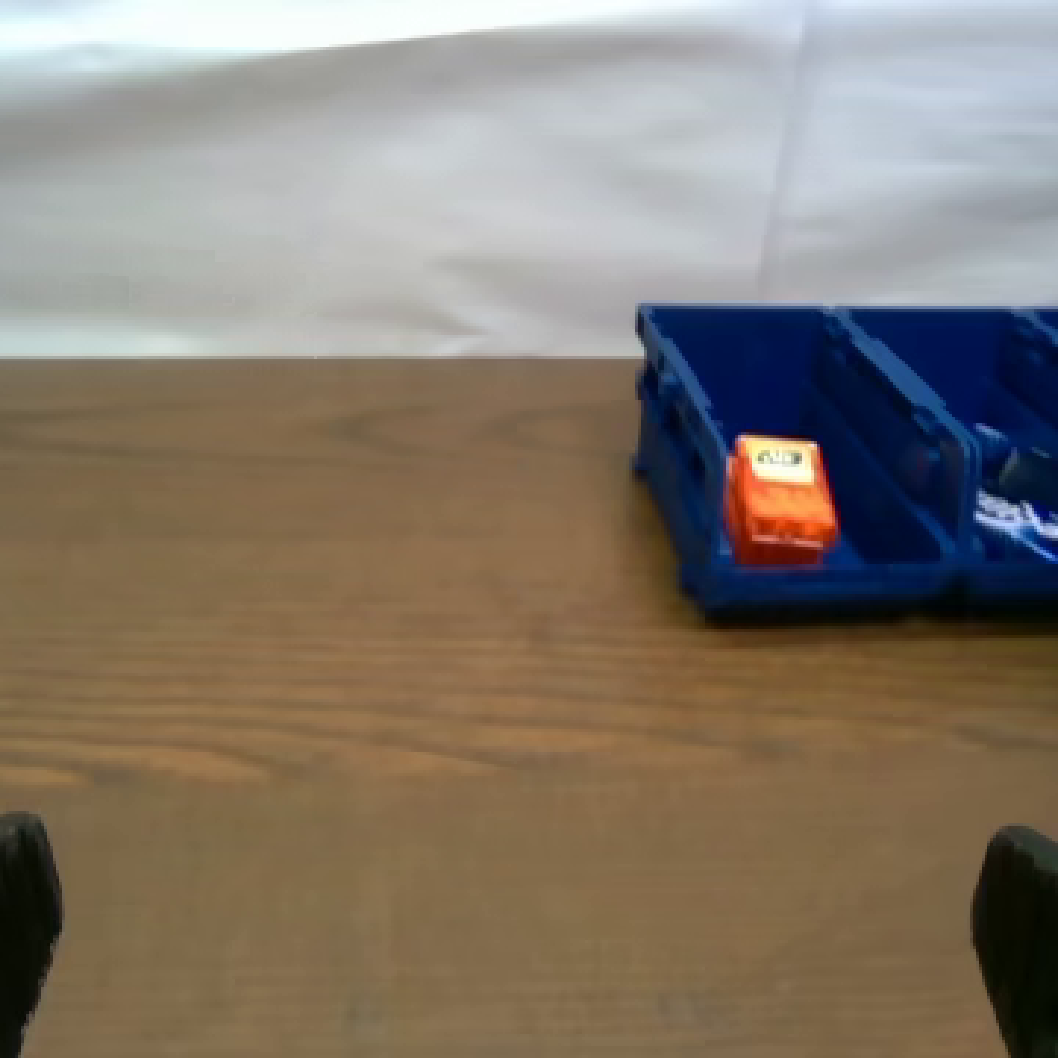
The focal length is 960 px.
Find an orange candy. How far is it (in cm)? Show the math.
Pixel: (783, 515)
Opposite edges: (727, 501), (830, 501)
Apparent size = 830 - 727 = 103 px
Real size ≈ 4.1 cm
Distance = focal length * real size / apparent size = 960 * 4.1 / 103 = 38.2 cm
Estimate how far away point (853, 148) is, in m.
0.546
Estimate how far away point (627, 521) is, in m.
0.453
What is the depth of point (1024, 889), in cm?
8.4
